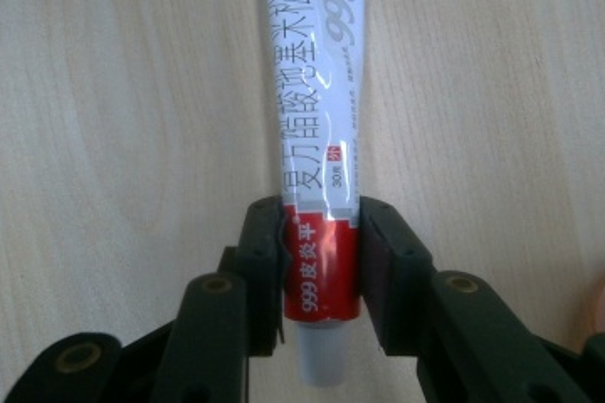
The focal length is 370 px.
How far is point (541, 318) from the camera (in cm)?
11.8
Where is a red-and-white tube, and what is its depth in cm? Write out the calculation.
Position in the image: (316, 26)
Endpoints: (283, 193), (358, 193)
Span in pixels = 358 - 283 = 75 px
Physical span: about 1.8 cm
Distance from the camera = focal length * physical span / span in pixels = 370 * 1.8 / 75 = 8.9 cm
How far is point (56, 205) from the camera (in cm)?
11.3
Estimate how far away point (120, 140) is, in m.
0.112
